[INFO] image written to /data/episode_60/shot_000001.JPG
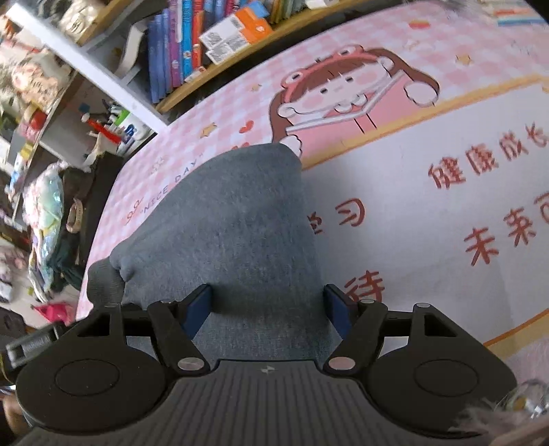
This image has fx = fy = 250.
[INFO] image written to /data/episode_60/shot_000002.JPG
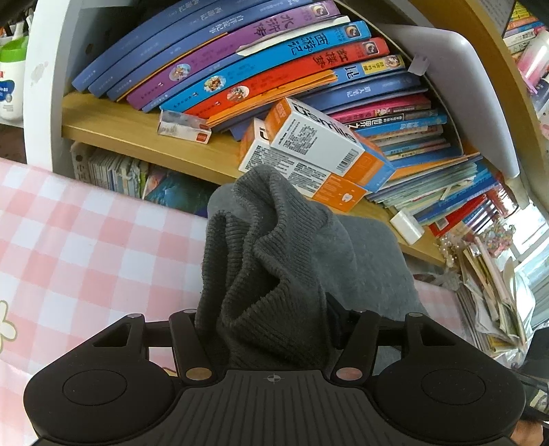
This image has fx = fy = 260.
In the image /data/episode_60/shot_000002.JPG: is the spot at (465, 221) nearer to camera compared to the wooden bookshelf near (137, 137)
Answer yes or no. No
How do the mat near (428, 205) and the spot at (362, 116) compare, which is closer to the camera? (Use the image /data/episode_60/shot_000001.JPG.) The mat near (428, 205)
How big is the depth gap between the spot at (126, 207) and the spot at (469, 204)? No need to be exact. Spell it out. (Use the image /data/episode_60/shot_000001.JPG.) Thirty-three centimetres
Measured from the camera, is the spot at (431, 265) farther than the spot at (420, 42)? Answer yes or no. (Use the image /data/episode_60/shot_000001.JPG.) No
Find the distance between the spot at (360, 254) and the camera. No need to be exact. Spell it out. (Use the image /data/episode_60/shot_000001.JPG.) Seventeen centimetres
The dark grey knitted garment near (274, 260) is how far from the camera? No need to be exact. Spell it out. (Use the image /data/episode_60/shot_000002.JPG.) Ten centimetres
